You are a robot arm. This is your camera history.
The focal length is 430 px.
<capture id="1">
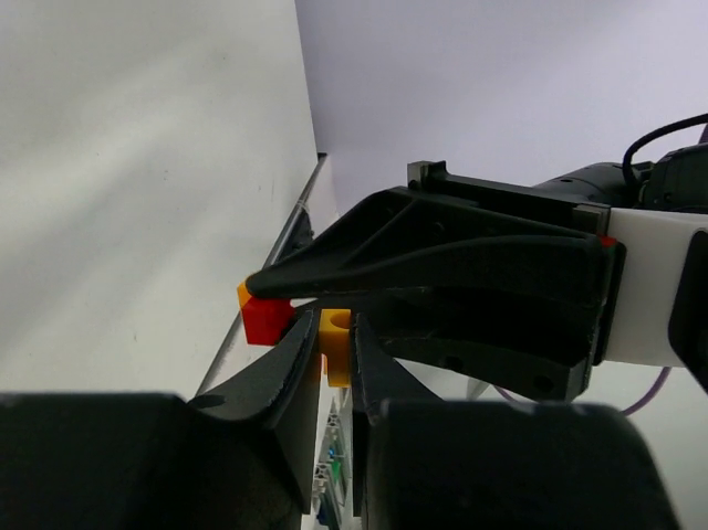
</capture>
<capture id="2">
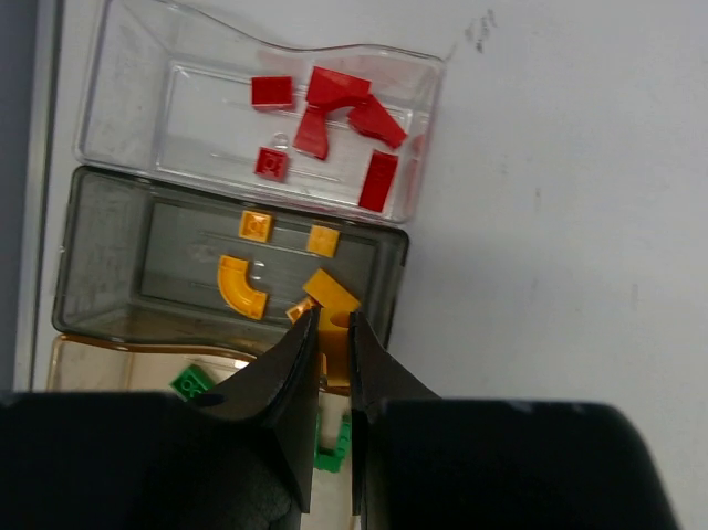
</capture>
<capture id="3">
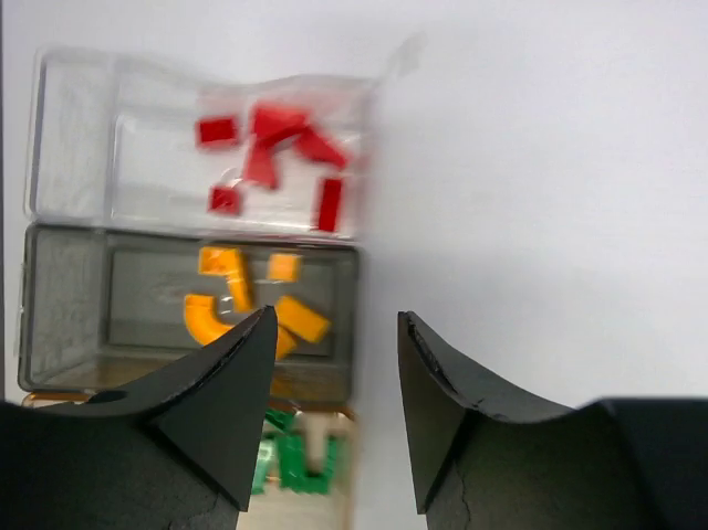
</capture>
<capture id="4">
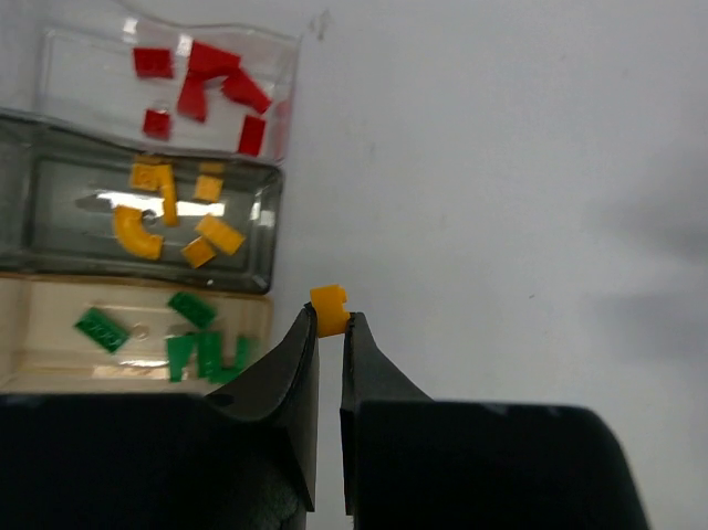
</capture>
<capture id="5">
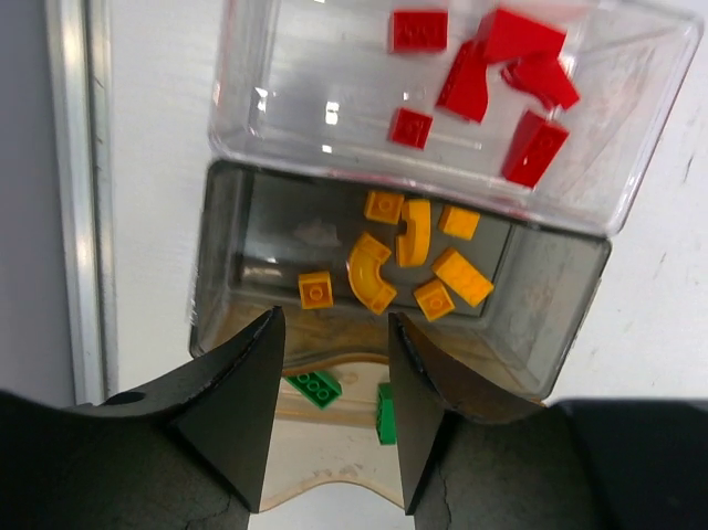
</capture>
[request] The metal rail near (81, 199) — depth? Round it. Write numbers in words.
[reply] twenty-two centimetres
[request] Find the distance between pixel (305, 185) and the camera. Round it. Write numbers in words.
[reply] twenty-two centimetres
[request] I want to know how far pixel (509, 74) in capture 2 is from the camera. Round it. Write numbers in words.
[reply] twenty-six centimetres
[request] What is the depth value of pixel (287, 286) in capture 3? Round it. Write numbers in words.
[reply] twenty-seven centimetres
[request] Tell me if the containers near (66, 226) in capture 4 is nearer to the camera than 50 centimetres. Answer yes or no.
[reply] yes
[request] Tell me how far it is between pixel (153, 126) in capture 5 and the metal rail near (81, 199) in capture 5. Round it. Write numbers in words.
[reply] six centimetres
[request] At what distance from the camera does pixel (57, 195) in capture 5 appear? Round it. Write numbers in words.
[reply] twenty-two centimetres
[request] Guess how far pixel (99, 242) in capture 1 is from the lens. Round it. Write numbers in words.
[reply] twenty-nine centimetres
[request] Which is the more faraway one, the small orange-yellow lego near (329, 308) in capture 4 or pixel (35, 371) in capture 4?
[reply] pixel (35, 371) in capture 4
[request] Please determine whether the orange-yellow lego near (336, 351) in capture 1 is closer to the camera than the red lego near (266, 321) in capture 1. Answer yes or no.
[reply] yes
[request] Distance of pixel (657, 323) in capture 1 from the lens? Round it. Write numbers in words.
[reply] fifteen centimetres
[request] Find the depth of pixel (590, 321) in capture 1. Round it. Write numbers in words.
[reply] fourteen centimetres
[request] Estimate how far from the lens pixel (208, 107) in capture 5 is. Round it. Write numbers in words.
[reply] twenty centimetres
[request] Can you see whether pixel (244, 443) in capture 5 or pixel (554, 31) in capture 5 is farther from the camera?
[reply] pixel (554, 31) in capture 5
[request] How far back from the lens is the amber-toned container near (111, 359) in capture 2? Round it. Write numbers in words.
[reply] twenty-six centimetres
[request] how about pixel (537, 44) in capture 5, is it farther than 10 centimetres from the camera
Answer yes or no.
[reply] yes
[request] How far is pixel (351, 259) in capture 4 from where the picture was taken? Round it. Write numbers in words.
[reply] thirty-six centimetres
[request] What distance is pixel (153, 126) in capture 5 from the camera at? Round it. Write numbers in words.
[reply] twenty centimetres
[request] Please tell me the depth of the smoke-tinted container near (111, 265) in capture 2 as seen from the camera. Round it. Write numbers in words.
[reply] twenty-four centimetres
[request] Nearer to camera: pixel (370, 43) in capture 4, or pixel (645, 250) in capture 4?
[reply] pixel (370, 43) in capture 4
